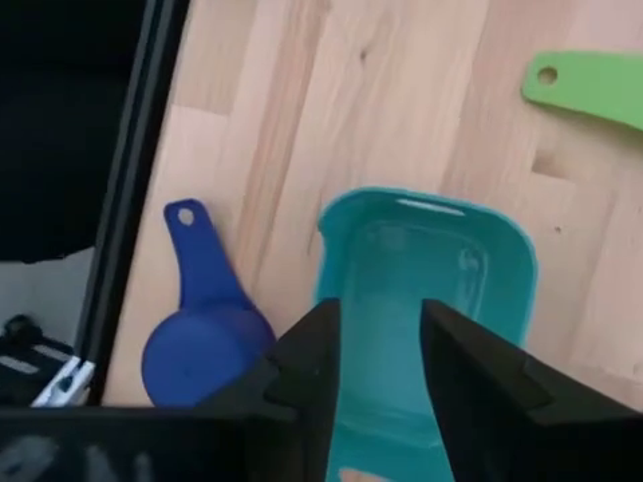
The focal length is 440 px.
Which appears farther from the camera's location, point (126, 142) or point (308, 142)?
point (126, 142)

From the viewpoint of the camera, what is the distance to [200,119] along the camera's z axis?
294mm

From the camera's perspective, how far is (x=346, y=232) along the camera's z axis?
25.1cm

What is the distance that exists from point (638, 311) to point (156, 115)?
1.069ft

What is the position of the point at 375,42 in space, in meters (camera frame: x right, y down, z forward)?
(0.034, -0.122, 0.265)

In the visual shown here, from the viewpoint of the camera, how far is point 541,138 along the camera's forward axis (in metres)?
0.25

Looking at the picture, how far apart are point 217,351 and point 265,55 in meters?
0.19

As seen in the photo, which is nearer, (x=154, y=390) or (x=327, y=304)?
(x=327, y=304)

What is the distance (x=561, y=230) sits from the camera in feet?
0.81

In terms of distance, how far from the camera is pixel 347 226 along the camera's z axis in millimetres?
249

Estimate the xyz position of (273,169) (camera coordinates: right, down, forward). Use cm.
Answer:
(-3.0, -4.6, 28.4)

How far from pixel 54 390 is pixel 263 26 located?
28.8cm

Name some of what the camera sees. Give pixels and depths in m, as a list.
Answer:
- dark blue cup [198, 343]: 0.251 m

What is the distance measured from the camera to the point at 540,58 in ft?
0.79

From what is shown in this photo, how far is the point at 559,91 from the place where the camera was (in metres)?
0.23

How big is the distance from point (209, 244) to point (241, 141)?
0.07 m

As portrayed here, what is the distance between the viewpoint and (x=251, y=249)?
291 mm

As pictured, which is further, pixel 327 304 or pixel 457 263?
pixel 457 263
